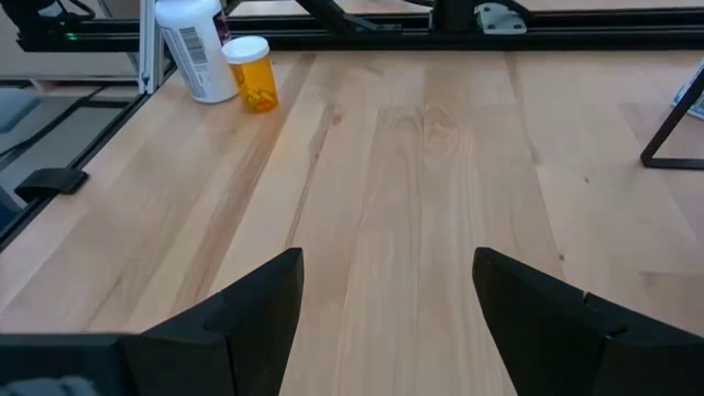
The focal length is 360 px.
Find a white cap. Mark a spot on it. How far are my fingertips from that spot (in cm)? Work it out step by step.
Where the fingertips would meet: pixel (388, 260), depth ≈ 10.9 cm
White cap: pixel (245, 50), depth ≈ 34.1 cm
Forward = object depth - fingertip depth = 34.1 - 10.9 = 23.2 cm
Right of the fingertips ≈ -11.4 cm
Down from the fingertips ≈ -16.3 cm
Total distance = √(forward² + right² + down²) = √(23.2² + (-11.4)² + (-16.3)²) = 30.6 cm
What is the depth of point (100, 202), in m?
0.306
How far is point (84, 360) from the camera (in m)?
0.036
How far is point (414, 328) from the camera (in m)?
0.213
